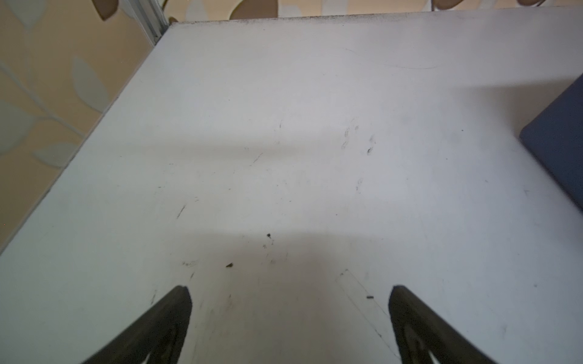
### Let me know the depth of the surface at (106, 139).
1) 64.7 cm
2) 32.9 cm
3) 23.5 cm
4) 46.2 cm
3

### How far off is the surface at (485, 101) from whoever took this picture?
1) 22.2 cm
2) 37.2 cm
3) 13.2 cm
1

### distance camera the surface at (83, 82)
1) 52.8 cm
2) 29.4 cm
2

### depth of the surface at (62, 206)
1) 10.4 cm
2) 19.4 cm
2

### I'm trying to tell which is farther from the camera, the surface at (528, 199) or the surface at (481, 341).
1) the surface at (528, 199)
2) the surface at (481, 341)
1

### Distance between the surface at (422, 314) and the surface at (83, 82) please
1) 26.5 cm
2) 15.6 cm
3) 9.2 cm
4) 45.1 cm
4

